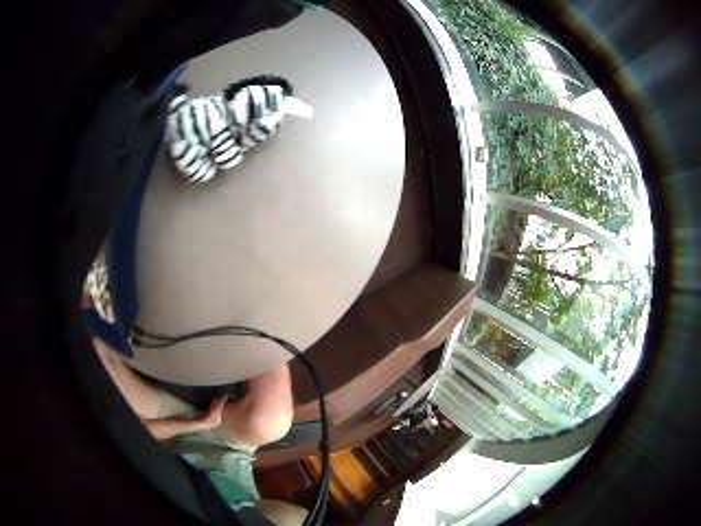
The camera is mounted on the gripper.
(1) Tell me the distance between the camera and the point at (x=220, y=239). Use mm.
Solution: 193
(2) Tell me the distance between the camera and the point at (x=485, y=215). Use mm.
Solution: 914
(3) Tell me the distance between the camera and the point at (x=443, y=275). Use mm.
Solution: 985
